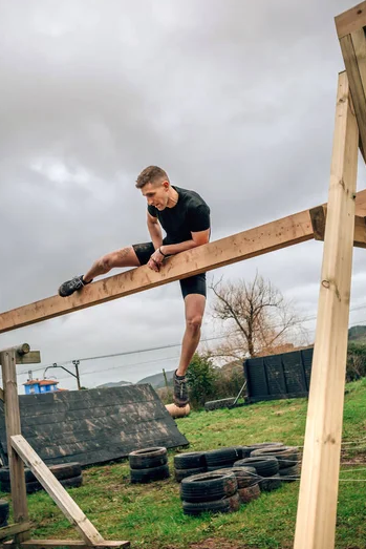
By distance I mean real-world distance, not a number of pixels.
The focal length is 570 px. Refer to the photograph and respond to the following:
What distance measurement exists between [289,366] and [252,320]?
6661mm

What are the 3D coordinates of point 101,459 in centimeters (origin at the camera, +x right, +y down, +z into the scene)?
(-170, 384, 1187)

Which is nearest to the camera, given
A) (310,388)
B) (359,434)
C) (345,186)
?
(310,388)

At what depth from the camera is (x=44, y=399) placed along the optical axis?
12296 millimetres

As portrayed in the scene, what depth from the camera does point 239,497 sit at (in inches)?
288

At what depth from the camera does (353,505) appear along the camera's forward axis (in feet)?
20.5

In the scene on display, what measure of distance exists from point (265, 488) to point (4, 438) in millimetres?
6014

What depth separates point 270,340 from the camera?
26703mm

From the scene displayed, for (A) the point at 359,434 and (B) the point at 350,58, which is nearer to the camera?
(B) the point at 350,58

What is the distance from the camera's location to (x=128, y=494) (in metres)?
9.15

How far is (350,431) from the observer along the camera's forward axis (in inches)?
446

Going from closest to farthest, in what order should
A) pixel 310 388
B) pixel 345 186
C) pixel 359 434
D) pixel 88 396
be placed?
pixel 310 388 → pixel 345 186 → pixel 359 434 → pixel 88 396

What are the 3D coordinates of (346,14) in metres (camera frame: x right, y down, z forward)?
(0.87, -1.38, 2.99)

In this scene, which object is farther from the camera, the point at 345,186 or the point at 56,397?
the point at 56,397

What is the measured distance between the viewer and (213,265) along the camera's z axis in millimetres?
3719

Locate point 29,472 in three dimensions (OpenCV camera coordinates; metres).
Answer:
(-2.67, 3.45, 9.95)

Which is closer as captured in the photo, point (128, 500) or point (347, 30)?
point (347, 30)

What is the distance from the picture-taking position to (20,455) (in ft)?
21.7

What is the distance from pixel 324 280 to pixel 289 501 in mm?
5555

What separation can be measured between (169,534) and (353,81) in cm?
533

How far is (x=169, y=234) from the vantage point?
13.8 ft

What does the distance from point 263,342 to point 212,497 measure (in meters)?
20.2

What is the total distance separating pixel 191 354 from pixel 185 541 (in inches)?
117
